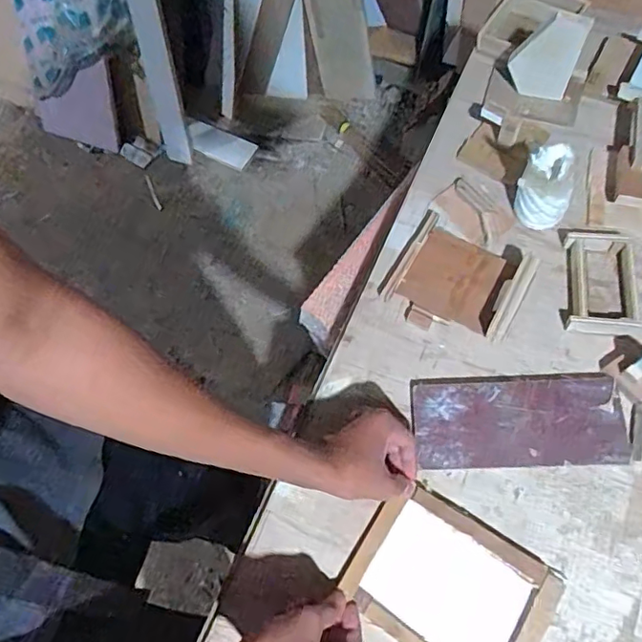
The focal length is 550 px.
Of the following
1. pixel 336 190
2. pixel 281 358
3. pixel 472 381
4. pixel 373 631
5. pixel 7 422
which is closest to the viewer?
pixel 7 422

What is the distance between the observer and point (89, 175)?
1837 mm

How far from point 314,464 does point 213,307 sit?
1.123 meters

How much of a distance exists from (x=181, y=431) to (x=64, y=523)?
0.113 metres

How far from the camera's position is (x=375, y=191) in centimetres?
161.5

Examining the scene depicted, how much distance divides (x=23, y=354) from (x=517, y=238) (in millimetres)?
546

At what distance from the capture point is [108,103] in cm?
176.2

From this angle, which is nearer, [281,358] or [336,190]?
[281,358]

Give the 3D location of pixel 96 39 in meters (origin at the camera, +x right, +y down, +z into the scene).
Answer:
(-0.679, -0.856, 1.667)

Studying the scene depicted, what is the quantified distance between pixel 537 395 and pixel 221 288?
3.678 feet

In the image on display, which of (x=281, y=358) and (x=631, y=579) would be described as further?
(x=281, y=358)

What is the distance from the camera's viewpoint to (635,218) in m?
0.635

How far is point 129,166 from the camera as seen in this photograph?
1817mm

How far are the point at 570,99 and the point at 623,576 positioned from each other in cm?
59.7

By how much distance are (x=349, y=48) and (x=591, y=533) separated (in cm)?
158.4

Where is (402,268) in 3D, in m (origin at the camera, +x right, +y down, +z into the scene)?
(0.101, -0.065, 0.660)

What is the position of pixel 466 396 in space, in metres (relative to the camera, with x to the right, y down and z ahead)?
(0.162, 0.083, 0.600)

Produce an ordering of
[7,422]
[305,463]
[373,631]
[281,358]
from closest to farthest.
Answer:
[7,422] < [305,463] < [373,631] < [281,358]

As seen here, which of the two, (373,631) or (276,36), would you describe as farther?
(276,36)

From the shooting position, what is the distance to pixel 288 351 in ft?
4.827

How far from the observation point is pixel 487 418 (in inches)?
23.24

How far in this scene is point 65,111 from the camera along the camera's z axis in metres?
1.816

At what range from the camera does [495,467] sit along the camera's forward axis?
579 mm
